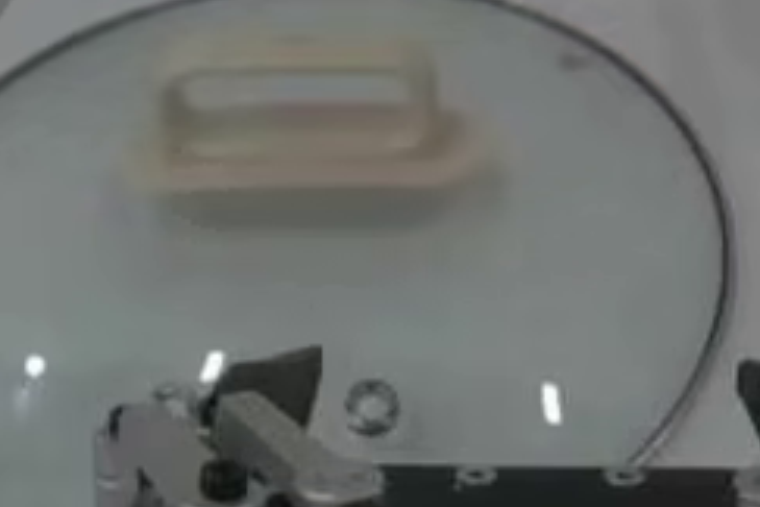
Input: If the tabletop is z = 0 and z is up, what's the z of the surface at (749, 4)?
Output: roughly 0.0 cm
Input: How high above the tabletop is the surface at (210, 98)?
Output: roughly 4.5 cm
